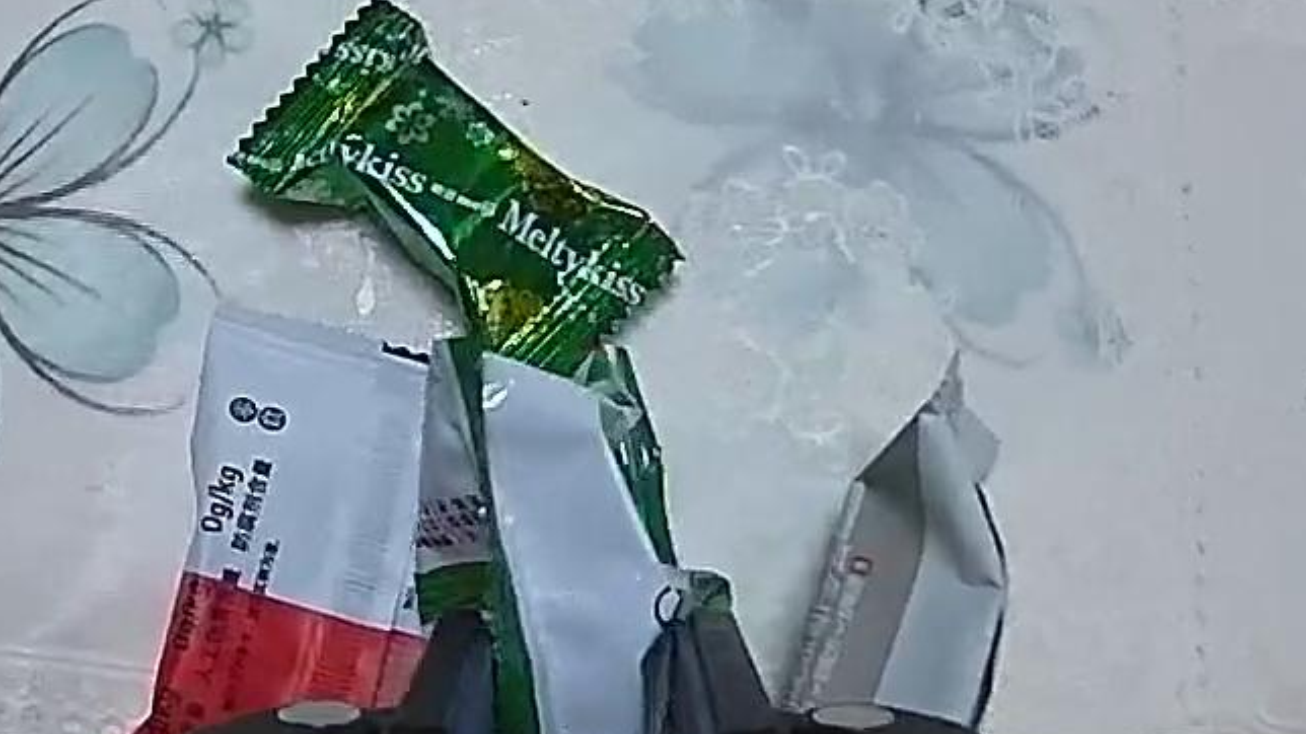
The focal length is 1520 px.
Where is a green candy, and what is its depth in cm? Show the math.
Position in the image: (544, 258)
Endpoints: (302, 76), (607, 331)
Apparent span = √((607 - 302)² + (331 - 76)²) = 398 px
Actual span ≈ 5.5 cm
Distance = focal length · actual span / apparent span = 1520 · 5.5 / 398 = 21.0 cm
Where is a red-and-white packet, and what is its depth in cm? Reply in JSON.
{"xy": [307, 430], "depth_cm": 19.5}
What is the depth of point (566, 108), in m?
0.222
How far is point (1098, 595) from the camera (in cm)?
21.1
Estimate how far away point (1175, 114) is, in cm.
23.5
